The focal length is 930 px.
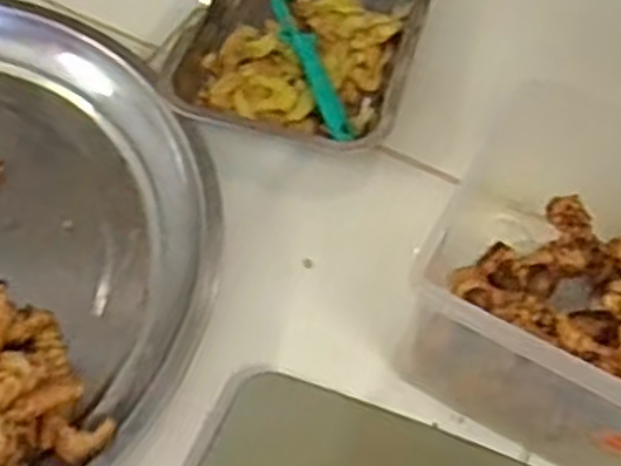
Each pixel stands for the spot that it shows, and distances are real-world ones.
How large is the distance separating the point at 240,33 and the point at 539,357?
0.407 m

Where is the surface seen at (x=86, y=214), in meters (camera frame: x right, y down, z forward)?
(-0.165, -0.014, 0.681)

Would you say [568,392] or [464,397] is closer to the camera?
[568,392]

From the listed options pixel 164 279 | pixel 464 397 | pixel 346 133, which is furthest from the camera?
pixel 346 133

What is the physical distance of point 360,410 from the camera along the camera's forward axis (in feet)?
1.916

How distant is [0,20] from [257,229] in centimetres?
24.2

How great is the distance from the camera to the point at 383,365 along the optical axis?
2.053 feet

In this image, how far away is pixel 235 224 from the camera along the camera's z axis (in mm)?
674

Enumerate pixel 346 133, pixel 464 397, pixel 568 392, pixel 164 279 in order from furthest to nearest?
1. pixel 346 133
2. pixel 164 279
3. pixel 464 397
4. pixel 568 392

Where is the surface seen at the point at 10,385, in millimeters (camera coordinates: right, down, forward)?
(-178, 90, 554)

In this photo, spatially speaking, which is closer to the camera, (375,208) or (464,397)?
(464,397)

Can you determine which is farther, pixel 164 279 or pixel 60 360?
pixel 164 279

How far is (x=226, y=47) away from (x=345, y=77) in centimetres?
10.6

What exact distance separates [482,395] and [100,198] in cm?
31.2

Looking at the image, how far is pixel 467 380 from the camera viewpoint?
586 millimetres

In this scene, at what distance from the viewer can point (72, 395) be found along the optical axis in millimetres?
579

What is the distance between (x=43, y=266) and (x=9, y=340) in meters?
0.074

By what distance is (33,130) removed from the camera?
740 mm

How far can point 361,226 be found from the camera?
0.690 m

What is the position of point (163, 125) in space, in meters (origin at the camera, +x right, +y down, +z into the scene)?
(-0.110, -0.080, 0.687)

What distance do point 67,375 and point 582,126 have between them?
18.25 inches

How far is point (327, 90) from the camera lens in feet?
2.467

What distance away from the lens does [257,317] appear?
0.639 metres
